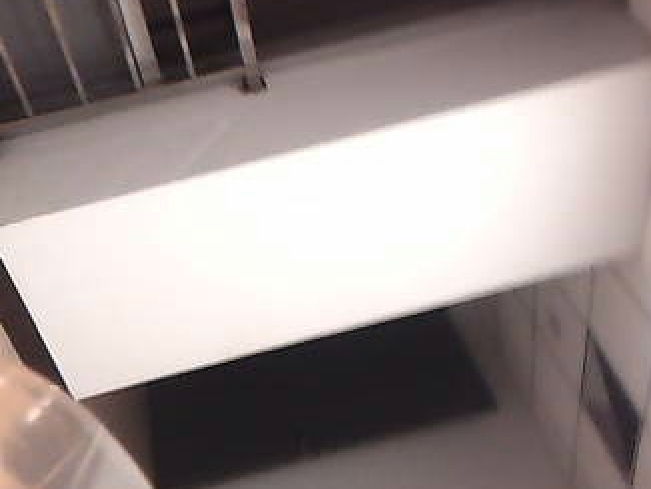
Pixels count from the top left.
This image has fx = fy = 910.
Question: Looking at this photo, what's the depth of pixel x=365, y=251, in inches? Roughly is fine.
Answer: approx. 136 inches

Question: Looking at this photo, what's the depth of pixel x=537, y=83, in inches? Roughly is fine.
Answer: approx. 124 inches

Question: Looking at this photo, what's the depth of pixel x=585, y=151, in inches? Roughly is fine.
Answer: approx. 131 inches

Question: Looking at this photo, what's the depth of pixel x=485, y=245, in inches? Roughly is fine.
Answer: approx. 139 inches

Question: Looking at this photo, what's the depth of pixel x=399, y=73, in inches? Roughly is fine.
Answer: approx. 130 inches

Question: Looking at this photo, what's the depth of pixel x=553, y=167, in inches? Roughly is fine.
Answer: approx. 132 inches

